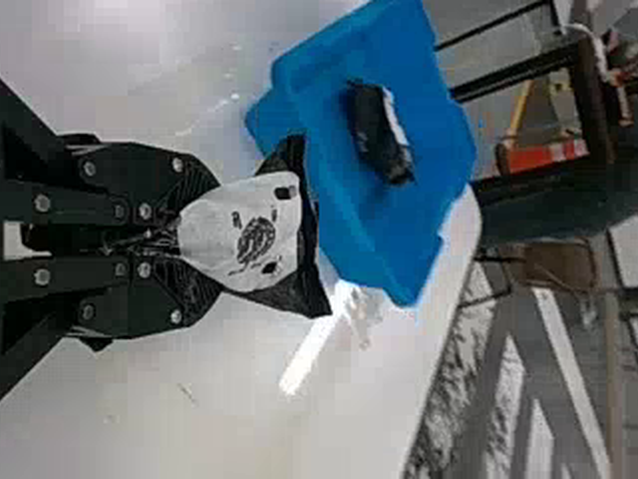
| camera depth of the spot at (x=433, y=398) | 208.1 cm. |
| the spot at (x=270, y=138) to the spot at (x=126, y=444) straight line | 23.2 cm. |
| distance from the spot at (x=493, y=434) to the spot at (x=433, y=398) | 82.6 cm. |
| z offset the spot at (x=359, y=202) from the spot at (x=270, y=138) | 12.1 cm. |
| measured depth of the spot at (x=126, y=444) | 26.5 cm. |
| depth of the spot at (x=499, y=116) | 409.4 cm. |
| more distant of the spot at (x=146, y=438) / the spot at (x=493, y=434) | The spot at (x=493, y=434). |
